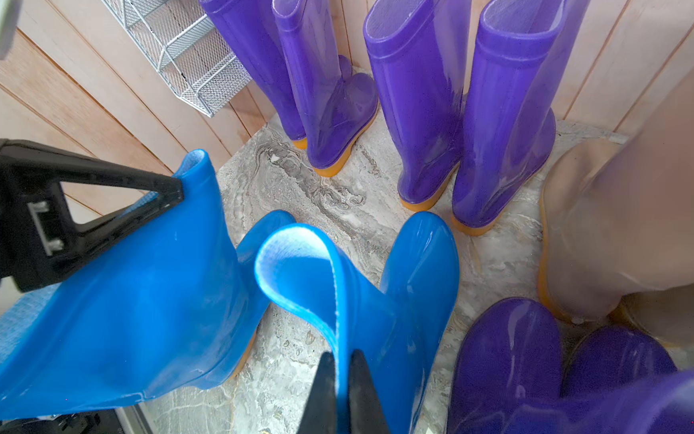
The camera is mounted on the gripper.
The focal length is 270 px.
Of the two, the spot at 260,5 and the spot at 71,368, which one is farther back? The spot at 260,5
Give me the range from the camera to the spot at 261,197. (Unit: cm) 52.0 centimetres
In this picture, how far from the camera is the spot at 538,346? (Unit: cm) 26.3 centimetres
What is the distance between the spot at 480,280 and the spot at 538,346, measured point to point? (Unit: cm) 10.3 centimetres
